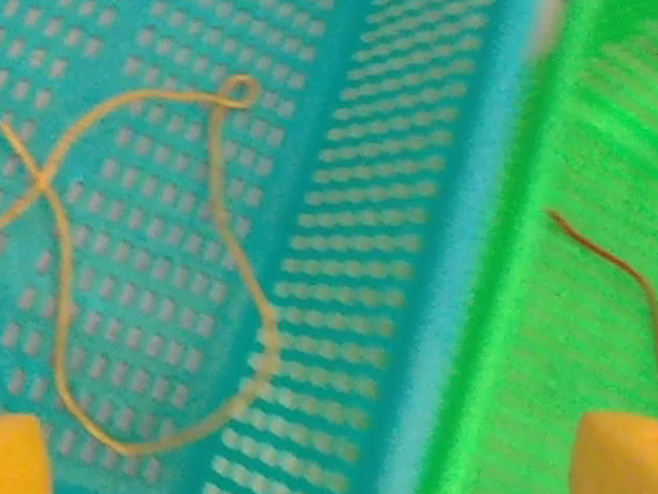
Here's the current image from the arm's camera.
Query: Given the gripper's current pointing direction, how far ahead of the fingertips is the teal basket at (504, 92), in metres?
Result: Projected onto the approach axis, the distance from the fingertips to the teal basket at (504, 92) comes to 0.189 metres.
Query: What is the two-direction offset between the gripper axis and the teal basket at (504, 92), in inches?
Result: Aligning the claw with the teal basket at (504, 92) in the tool frame takes 2.9 inches right and 0.8 inches down.
